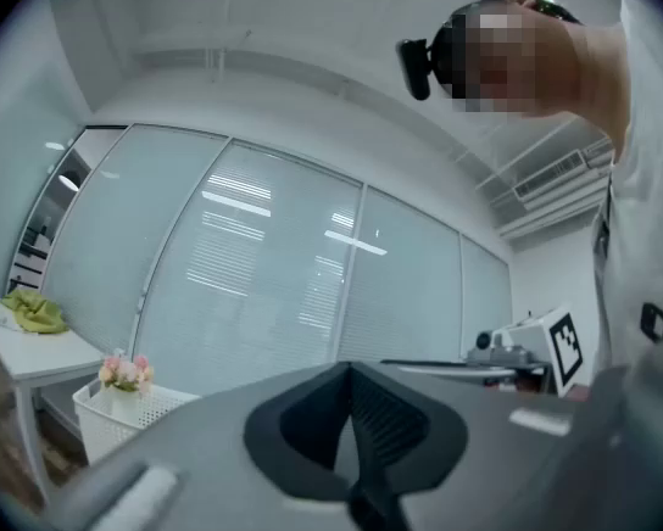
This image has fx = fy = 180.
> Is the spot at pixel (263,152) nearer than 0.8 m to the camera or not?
Nope.
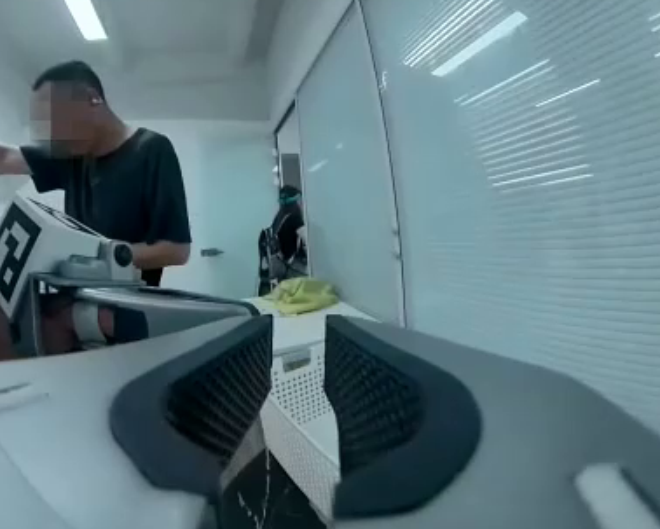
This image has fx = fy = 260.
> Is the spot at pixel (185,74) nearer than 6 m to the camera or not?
Yep.
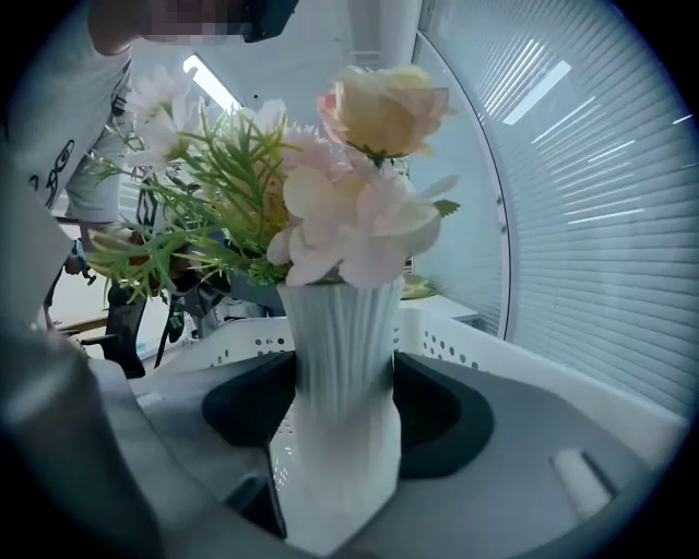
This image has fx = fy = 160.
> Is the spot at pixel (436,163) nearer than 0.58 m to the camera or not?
Nope.
